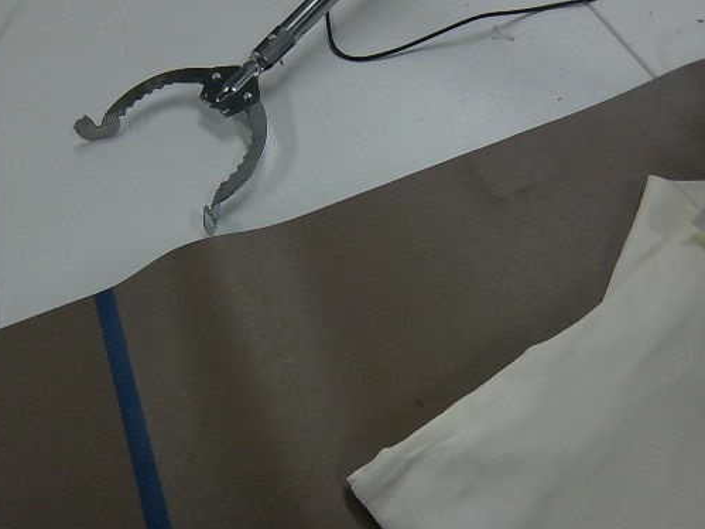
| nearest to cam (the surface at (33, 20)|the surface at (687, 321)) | The surface at (687, 321) |
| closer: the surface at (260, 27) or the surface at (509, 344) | The surface at (509, 344) |
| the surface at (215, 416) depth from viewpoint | 0.29 metres |
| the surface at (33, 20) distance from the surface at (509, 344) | 0.55 metres |
